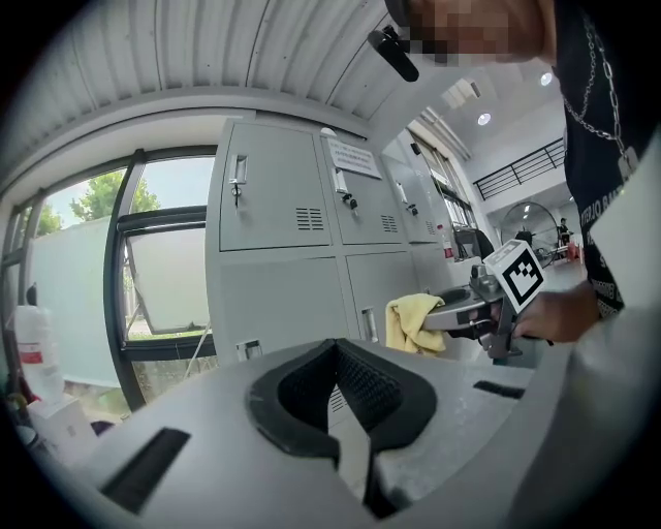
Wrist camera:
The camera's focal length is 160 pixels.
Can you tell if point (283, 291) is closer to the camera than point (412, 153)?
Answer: Yes.
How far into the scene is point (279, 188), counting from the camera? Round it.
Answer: 0.37 m.
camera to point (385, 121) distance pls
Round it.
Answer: 1.17 m.
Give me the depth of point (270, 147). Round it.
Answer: 0.38 m.
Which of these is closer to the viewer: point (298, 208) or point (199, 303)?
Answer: Point (298, 208).
